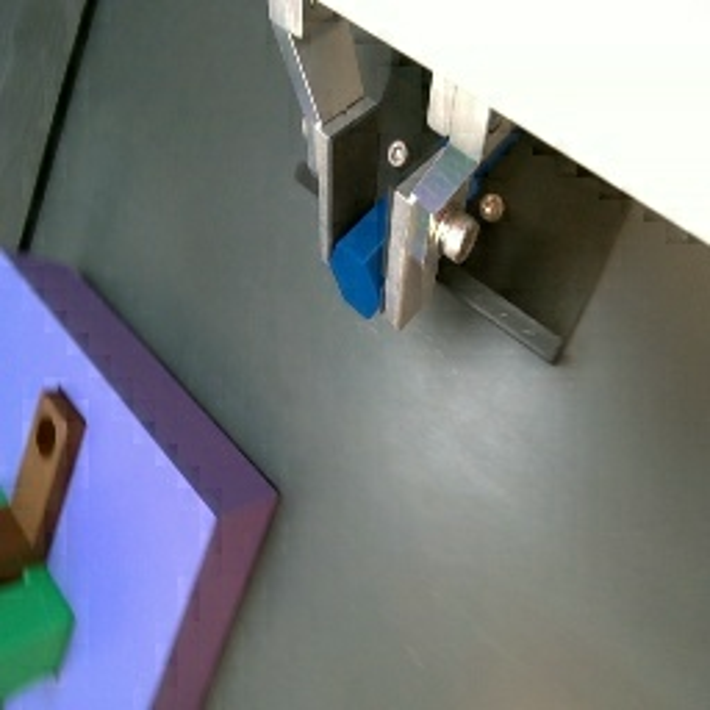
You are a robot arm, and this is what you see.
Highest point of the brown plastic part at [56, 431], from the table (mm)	65
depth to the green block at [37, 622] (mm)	230
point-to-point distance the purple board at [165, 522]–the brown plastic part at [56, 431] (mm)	97
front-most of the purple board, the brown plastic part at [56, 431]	purple board
